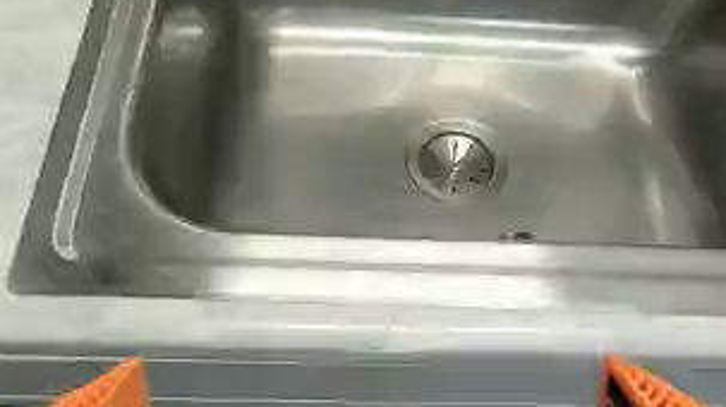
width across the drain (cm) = 11
